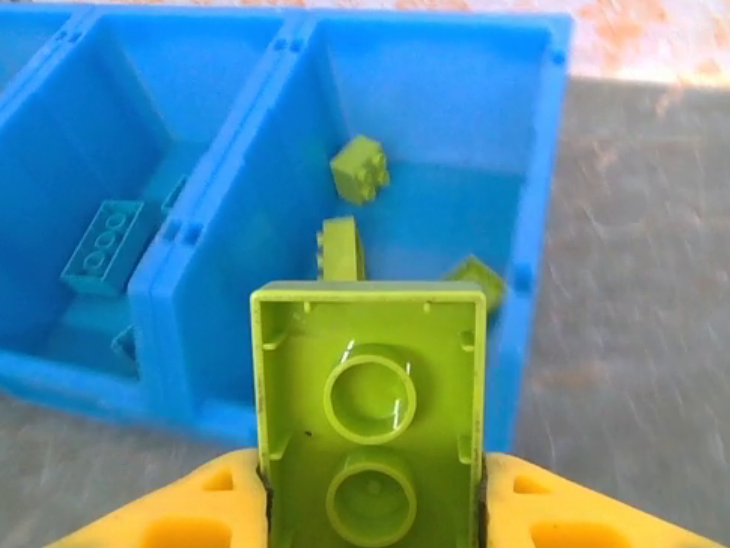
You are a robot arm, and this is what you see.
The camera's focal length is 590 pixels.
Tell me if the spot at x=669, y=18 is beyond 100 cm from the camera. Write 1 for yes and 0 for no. 0
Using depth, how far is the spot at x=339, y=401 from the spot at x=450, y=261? about 28.0 cm
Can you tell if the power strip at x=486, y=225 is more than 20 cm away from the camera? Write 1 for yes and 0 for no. not in the image
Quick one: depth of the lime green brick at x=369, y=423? about 8.8 cm
